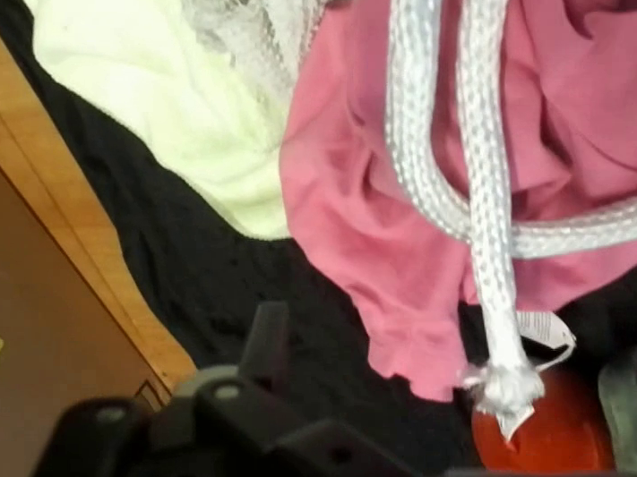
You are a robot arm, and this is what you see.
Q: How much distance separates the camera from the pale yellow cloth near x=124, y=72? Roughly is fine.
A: 341 mm
